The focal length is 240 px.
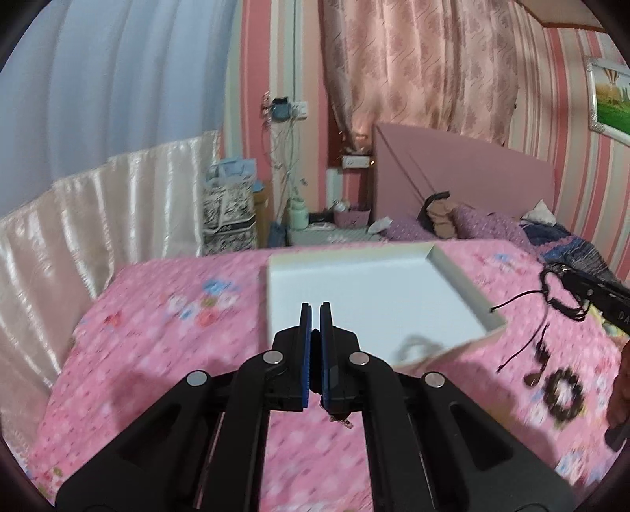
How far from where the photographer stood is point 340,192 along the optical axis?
1.33 m

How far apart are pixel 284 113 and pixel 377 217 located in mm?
725

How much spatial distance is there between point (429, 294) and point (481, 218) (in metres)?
0.94

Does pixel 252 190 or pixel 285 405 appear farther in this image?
pixel 252 190

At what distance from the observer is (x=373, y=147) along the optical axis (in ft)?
3.78

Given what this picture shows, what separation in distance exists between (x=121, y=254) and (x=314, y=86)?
1.12 metres

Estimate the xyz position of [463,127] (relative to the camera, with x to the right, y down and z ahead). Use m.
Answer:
(0.969, -0.803, 1.212)

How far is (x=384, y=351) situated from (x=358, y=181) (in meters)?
1.17

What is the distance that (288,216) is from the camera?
1.31 meters

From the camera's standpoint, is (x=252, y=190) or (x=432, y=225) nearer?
(x=252, y=190)

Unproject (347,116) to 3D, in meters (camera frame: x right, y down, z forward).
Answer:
(0.169, -0.675, 1.081)

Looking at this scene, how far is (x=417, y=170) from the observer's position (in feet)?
3.91

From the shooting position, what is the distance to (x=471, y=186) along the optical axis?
4.164 ft

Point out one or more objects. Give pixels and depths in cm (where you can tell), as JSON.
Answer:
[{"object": "white shallow tray", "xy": [460, 275], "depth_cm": 37.3}, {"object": "dark beaded bracelet", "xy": [563, 394]}]

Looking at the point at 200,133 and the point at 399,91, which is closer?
the point at 200,133

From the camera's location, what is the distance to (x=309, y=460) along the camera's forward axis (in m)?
0.16

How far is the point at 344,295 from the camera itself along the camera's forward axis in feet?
1.22

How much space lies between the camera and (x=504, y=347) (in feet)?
0.84
